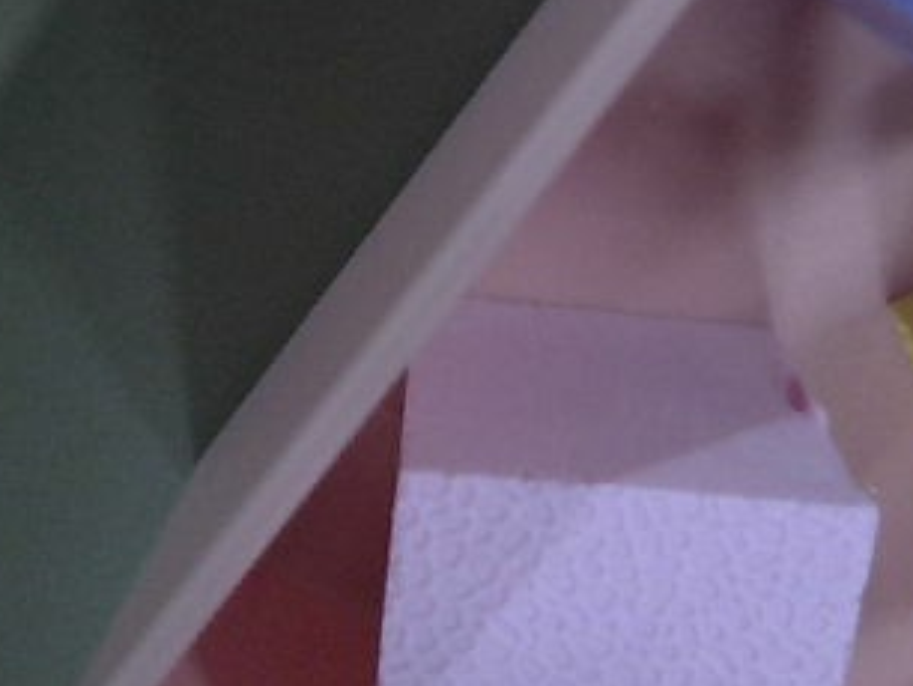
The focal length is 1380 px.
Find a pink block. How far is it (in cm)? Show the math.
Position in the image: (631, 544)
Endpoints: (390, 587), (850, 632)
Size in the image = √((850 − 390)² + (632 − 587)²) = 462 px
Real size ≈ 6.2 cm
Distance from the camera = focal length × real size / size in the image = 1380 × 6.2 / 462 = 18.5 cm
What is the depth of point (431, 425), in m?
0.193
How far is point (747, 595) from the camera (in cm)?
18.5
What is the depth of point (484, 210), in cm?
12.4
